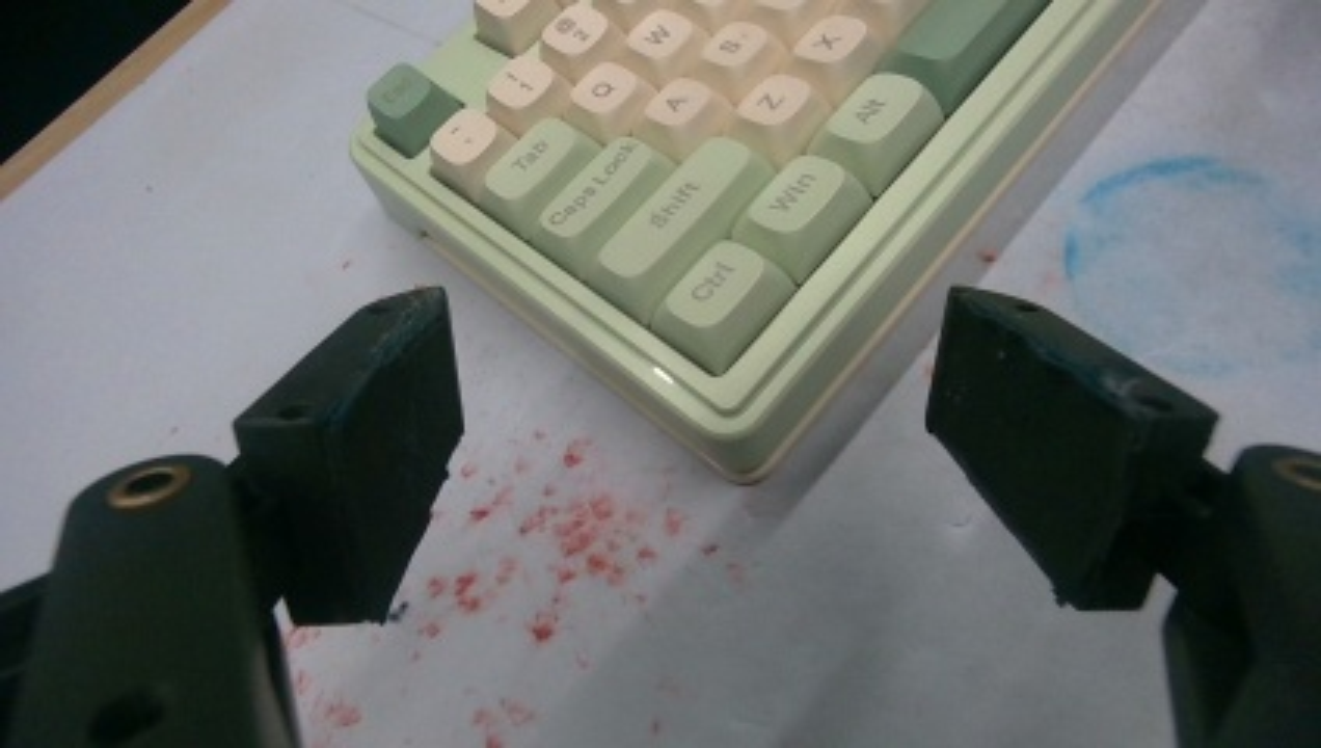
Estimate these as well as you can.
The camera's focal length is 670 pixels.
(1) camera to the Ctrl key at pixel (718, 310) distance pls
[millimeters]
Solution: 119 mm.
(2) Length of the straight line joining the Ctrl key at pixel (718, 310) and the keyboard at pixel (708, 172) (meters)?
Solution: 0.032 m.
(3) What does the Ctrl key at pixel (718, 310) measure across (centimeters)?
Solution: 2.2 cm.
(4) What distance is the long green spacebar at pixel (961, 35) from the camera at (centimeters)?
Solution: 13.1 cm.
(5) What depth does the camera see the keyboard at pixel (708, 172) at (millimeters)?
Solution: 133 mm.
